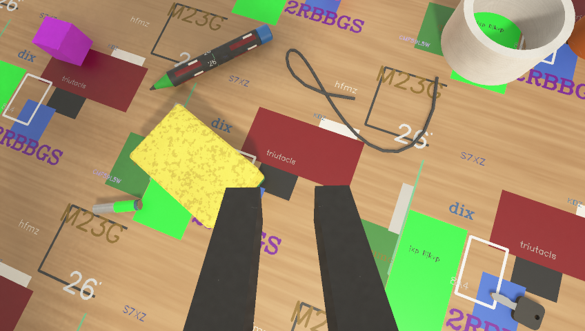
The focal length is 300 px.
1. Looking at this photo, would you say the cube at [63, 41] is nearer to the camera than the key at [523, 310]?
nope
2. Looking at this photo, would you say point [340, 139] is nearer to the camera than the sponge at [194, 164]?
nope
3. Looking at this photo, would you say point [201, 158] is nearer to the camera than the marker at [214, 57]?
yep
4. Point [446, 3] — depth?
about 32.1 centimetres
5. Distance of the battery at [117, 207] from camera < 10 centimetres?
nope
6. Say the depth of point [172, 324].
about 26.9 centimetres
